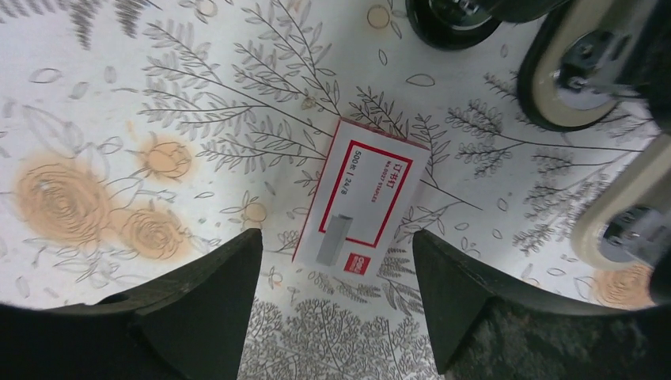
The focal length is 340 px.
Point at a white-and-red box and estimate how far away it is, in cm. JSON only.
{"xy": [376, 162], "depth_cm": 14.6}
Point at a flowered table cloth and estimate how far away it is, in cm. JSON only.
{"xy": [176, 99], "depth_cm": 14.0}
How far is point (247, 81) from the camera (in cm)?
13.8
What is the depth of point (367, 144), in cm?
14.2
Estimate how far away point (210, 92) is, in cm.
13.9
